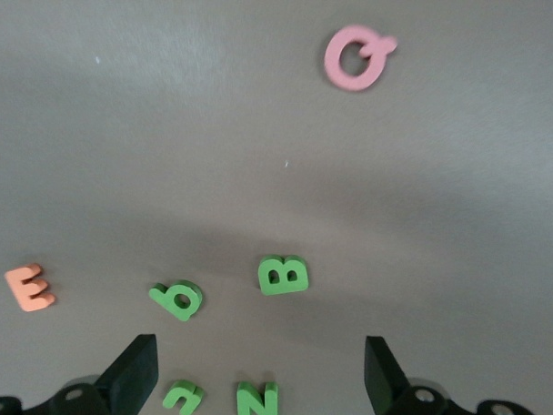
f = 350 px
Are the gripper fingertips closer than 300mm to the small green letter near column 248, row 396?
yes

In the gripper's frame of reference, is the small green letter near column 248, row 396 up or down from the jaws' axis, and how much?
down: 73mm

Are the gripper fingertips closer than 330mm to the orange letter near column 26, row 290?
yes

